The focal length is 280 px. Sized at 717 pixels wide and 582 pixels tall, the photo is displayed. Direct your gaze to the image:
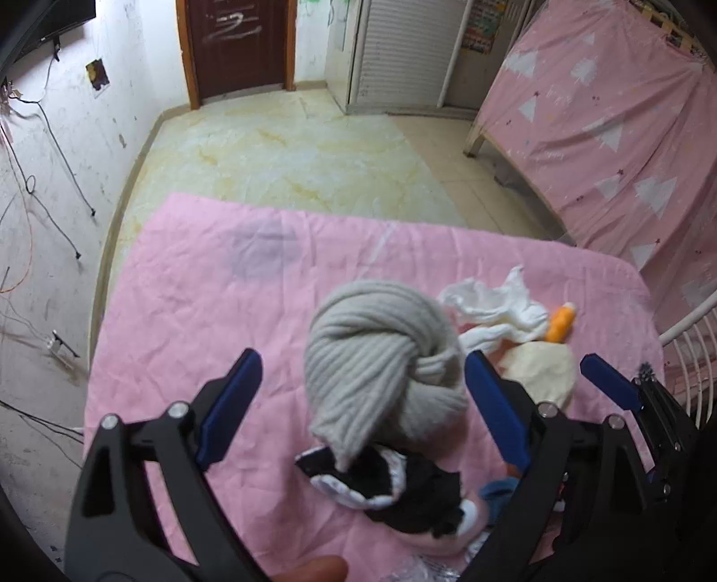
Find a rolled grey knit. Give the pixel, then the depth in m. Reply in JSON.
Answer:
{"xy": [381, 358], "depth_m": 0.103}

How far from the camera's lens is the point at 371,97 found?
1629mm

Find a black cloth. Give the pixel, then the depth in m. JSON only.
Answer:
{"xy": [403, 488], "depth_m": 0.088}

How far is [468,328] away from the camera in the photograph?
169mm

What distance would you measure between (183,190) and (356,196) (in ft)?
3.055

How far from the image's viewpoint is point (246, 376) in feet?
0.309

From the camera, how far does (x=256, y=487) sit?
0.358 ft

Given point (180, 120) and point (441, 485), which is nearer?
point (441, 485)

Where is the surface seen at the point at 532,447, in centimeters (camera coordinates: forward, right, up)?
(5.7, 4.9, -4.7)

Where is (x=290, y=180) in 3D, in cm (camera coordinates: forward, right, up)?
(129.8, -36.4, 52.1)

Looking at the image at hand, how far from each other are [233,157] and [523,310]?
5.369 feet

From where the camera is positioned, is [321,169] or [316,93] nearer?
[321,169]

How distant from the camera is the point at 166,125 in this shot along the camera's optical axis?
152.1cm

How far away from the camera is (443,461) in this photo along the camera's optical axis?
0.424 ft

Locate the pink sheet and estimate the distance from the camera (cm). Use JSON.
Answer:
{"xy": [202, 291], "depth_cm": 16.0}

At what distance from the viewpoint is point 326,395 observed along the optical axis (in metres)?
0.101

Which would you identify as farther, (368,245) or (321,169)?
(321,169)

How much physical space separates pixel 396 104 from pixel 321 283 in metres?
2.060

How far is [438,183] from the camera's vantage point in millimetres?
1429

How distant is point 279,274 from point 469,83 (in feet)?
7.832
